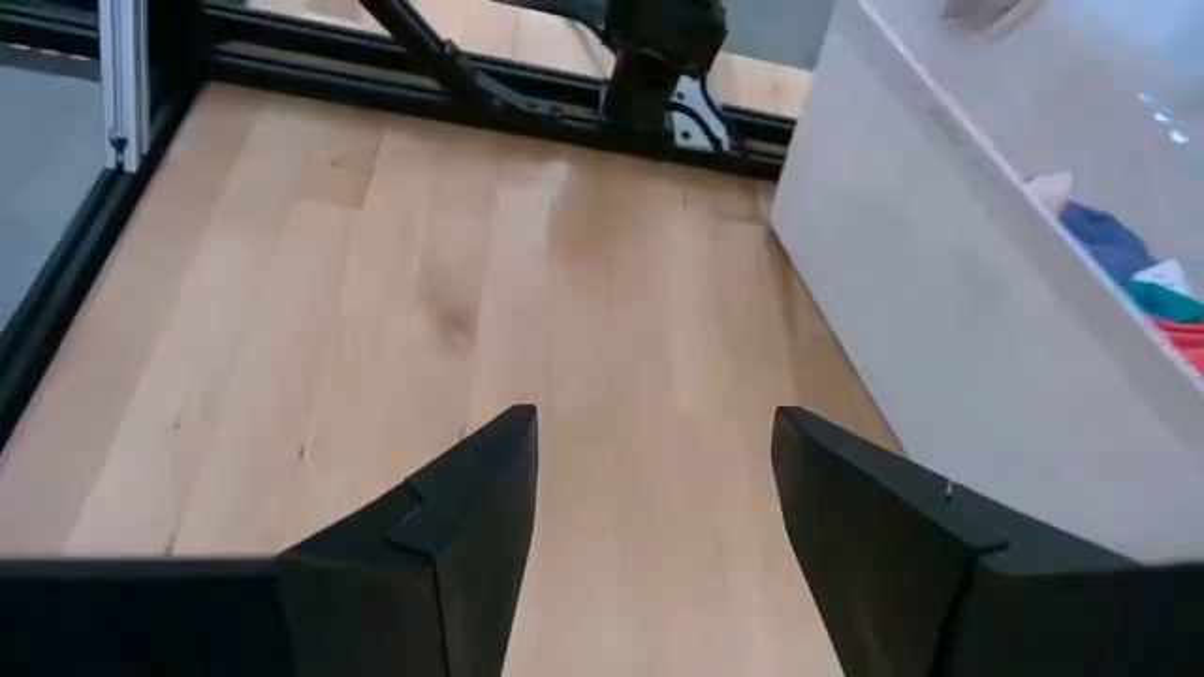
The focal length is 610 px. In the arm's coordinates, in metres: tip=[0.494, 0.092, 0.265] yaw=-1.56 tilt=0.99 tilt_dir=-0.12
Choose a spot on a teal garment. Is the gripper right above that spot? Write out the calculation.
Teal garment: at (1163, 303)
Spot straight below the gripper: (520, 658)
Offset right in the image ≈ 0.362 m
Offset up in the image ≈ 0.183 m
Image right, in the arm's axes = (cos(yaw), sin(yaw)) = (cos(-1.56), sin(-1.56)) = (0.011, -1.000)
Image up, in the arm's axes = (-sin(yaw), cos(yaw)) = (1.000, 0.011)
Move = offset right · image right + offset up · image up = 0.362 · (0.011, -1.000) + 0.183 · (1.000, 0.011) = (0.187, -0.360) m
Goal = tip + move = (0.494, 0.092) + (0.187, -0.360) = (0.681, -0.268) m
Distance to move = √(0.187² + (-0.360)²) = 0.406 m
Lined up (within 0.02 m)? 0.406 ≥ 0.02, so no
